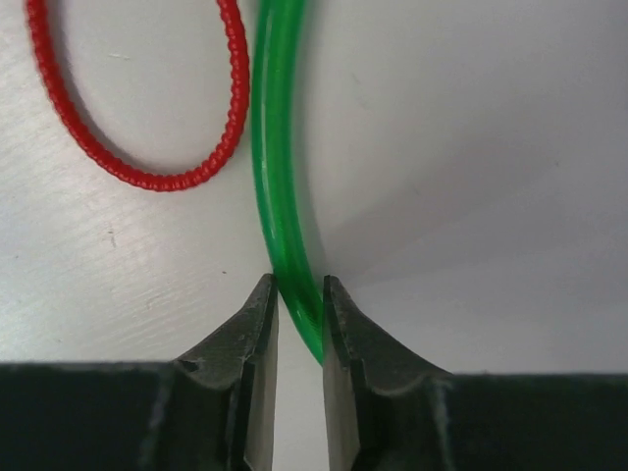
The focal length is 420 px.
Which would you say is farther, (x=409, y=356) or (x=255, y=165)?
(x=255, y=165)

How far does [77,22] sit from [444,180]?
0.120 m

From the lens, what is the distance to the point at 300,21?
0.118 metres

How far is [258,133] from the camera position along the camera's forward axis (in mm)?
127

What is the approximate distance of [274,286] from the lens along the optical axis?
0.131 meters

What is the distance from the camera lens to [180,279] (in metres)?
0.151

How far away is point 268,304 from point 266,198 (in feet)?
0.123

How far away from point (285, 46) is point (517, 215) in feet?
0.313

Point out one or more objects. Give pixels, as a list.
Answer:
- green cable [278, 147]

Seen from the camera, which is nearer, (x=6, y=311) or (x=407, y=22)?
(x=407, y=22)

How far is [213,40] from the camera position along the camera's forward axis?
12.0cm

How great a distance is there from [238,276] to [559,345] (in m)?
0.131

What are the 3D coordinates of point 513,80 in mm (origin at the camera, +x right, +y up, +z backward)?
(61, 47, -129)

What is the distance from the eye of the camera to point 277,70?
121 mm

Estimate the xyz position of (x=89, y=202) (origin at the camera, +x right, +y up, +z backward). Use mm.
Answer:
(-74, 11, -138)

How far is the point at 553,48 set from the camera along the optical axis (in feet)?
0.412

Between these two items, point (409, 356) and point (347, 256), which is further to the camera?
point (347, 256)

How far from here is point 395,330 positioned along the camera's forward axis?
0.164 m
